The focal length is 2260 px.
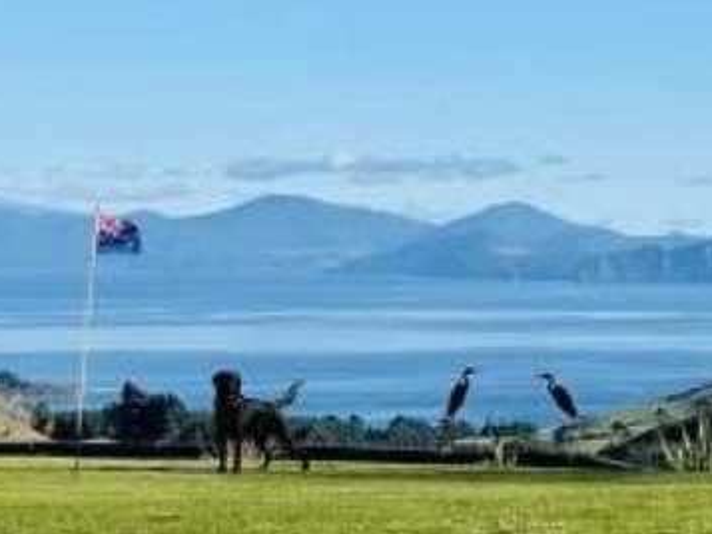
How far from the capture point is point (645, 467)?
41318 millimetres

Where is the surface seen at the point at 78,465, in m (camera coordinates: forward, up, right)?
(35.42, -3.12, -4.35)

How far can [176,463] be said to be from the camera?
1477 inches

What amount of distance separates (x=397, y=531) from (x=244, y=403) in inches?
530

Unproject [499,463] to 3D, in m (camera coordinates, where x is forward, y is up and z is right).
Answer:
(38.24, -3.28, 2.38)

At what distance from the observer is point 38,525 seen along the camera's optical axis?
854 inches

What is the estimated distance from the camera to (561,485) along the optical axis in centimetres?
2865

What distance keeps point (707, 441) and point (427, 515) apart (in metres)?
25.9

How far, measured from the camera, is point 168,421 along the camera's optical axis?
2052 inches

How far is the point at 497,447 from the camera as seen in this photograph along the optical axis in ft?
129

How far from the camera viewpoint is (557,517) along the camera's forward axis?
71.6 ft

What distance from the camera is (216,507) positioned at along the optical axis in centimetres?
2380

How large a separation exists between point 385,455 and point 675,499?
14390mm

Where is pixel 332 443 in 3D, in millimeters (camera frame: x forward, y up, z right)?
(41903, -3252, -448)

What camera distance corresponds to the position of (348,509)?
23405 mm

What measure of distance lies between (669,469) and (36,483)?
42.0 ft
